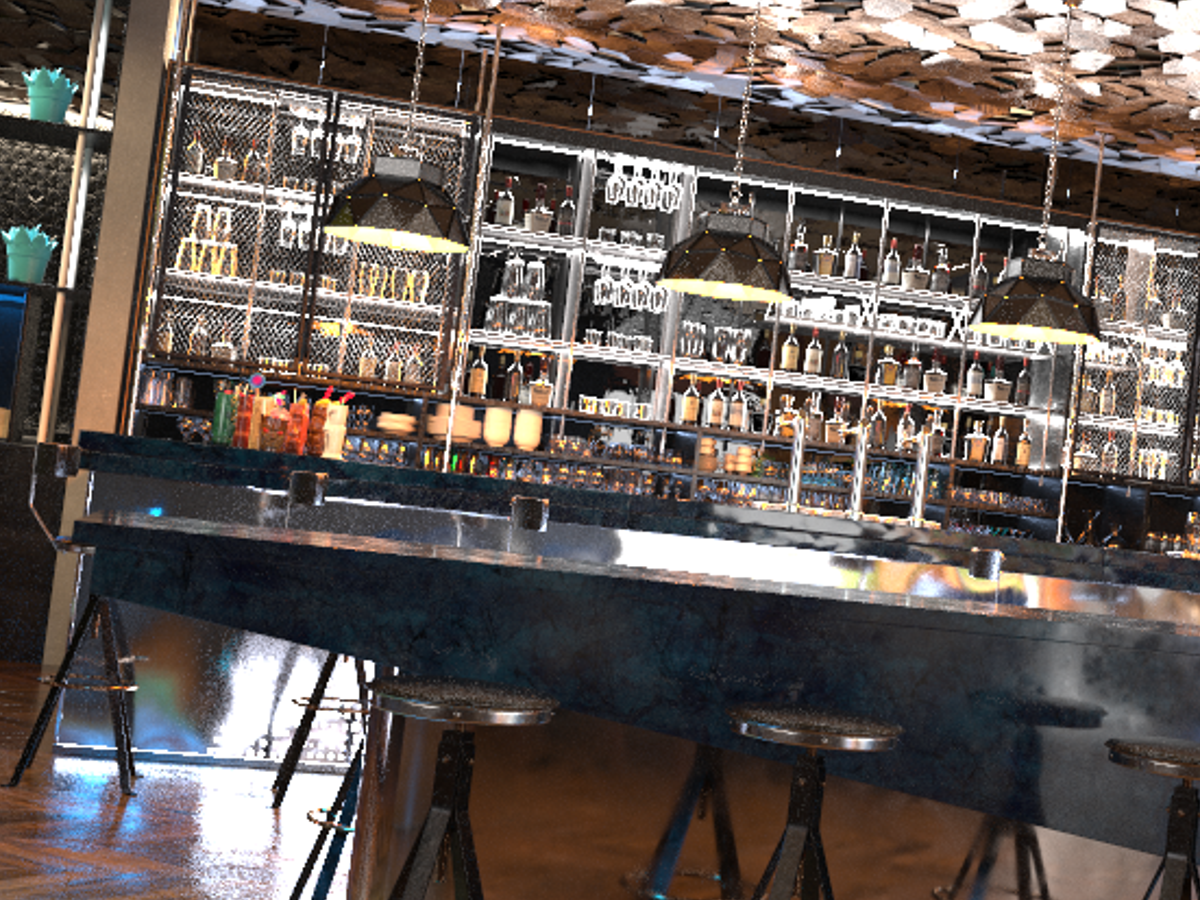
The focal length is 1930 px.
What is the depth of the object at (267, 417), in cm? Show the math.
Endpoints: (264, 375), (260, 450)
Real size ≈ 29.1 cm
Size in the image = √((264 - 260)² + (450 - 375)²) = 75 px
Depth = focal length · real size / size in the image = 1930 · 29.1 / 75 = 748.8 cm
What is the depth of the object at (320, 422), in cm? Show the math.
Endpoints: (326, 388), (315, 456)
Real size ≈ 26.6 cm
Size in the image = √((326 - 315)² + (456 - 388)²) = 69 px
Depth = focal length · real size / size in the image = 1930 · 26.6 / 69 = 744.0 cm
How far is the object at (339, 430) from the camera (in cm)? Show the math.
Endpoints: (346, 394), (334, 459)
Real size ≈ 25.4 cm
Size in the image = √((346 - 334)² + (459 - 394)²) = 66 px
Depth = focal length · real size / size in the image = 1930 · 25.4 / 66 = 742.8 cm
